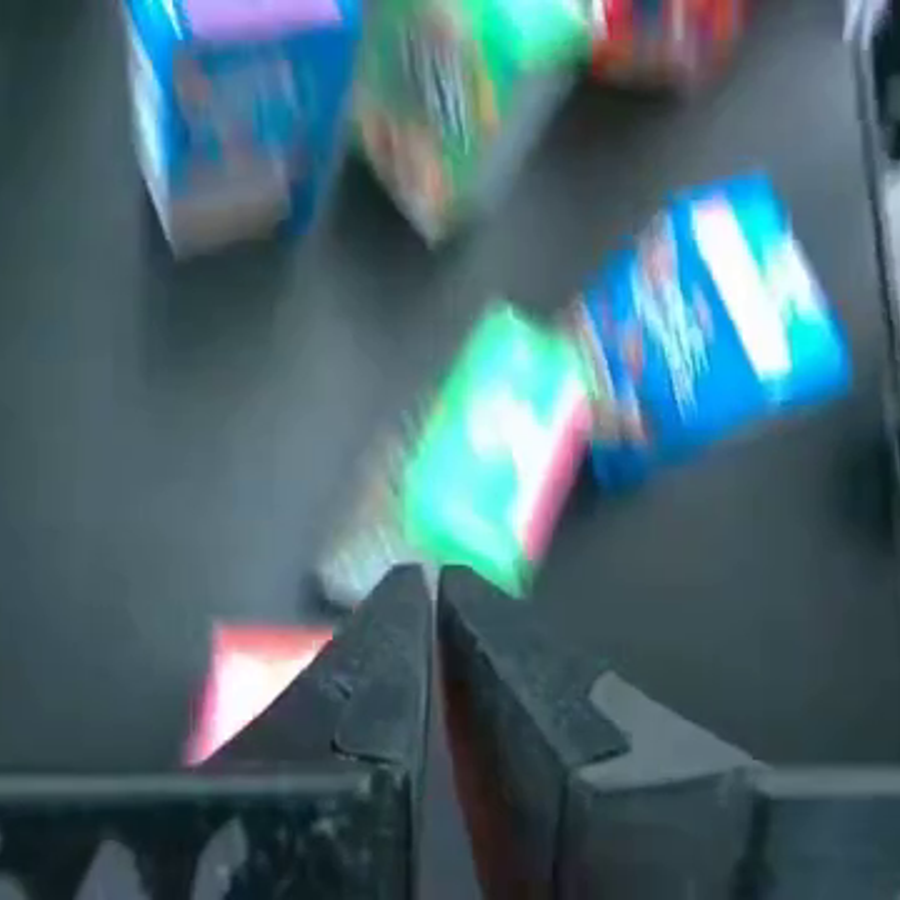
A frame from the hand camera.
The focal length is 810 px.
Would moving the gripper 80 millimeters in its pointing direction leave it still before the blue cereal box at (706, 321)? Yes.
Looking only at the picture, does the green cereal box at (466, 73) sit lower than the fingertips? No.
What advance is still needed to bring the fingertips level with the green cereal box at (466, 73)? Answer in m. Something like 0.262 meters.
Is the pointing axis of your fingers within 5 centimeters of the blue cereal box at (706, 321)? No.
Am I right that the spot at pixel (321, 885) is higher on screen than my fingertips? No.
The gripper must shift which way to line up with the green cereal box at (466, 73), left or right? The green cereal box at (466, 73)? right.
